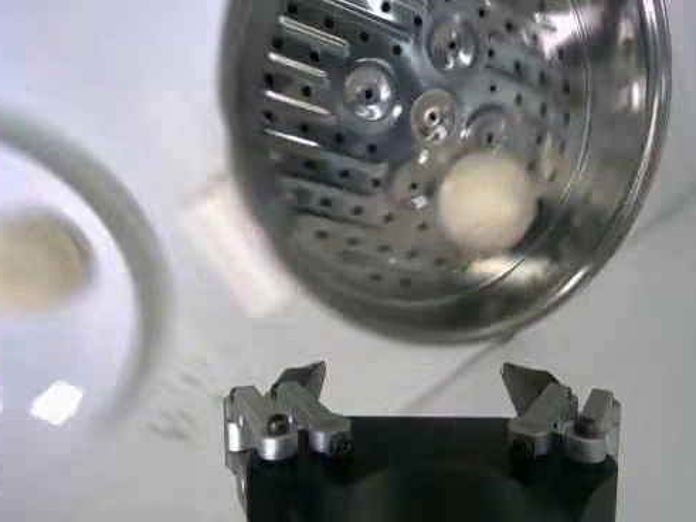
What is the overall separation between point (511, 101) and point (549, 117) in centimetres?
3.7

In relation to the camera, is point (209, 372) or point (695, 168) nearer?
point (209, 372)

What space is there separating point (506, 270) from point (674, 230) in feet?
1.321

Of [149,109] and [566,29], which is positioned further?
[149,109]

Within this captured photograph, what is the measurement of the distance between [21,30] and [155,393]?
339mm

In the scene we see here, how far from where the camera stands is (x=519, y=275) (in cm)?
33.9

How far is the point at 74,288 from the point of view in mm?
443

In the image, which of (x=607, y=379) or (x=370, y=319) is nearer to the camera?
(x=370, y=319)

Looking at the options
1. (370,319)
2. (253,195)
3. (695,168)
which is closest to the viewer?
(253,195)

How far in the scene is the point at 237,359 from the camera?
1.651ft

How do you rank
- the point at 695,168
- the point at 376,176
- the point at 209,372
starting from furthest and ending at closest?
the point at 695,168 → the point at 209,372 → the point at 376,176

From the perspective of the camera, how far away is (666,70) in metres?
0.293

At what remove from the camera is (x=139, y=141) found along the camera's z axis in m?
0.434

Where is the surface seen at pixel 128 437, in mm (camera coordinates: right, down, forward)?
(-223, 181, 496)

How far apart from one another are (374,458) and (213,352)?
38.4 centimetres

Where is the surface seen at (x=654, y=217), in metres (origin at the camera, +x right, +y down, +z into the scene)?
(0.419, -0.059, 0.594)

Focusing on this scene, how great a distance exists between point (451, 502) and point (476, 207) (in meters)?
0.237

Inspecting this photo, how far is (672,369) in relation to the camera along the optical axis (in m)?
0.664

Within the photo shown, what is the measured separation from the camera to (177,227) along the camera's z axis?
18.07 inches

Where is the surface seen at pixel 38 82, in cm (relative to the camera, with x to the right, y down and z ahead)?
(-25.3, -14.7, 40.8)

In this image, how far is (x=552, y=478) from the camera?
5.20 inches

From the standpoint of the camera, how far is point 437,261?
0.366m

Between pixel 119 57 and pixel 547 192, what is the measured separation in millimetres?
381
